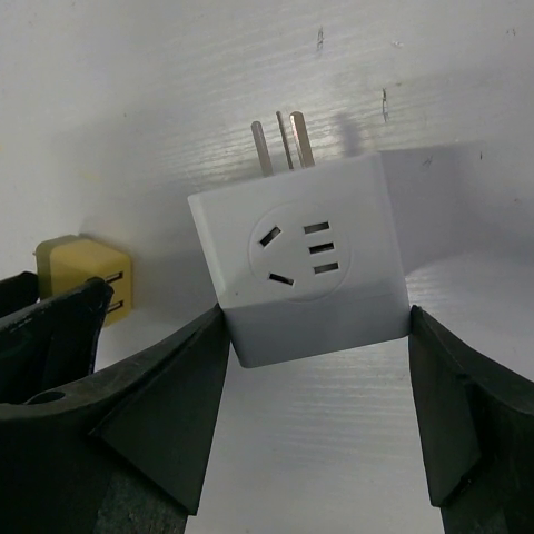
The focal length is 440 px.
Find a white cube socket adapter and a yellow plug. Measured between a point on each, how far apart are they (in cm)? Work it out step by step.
White cube socket adapter: pixel (300, 249), depth: about 12.9 cm
Yellow plug: pixel (69, 260), depth: about 22.8 cm
Gap across the image: about 13.0 cm
Depth gap = 22.8 - 12.9 = 9.9 cm
Total distance = sqrt(gap across the image^2 + depth gap^2) = sqrt(13.0^2 + 9.9^2) = 16.3 cm
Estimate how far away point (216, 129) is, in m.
0.200
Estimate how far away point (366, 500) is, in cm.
23.1
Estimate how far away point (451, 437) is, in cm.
9.3
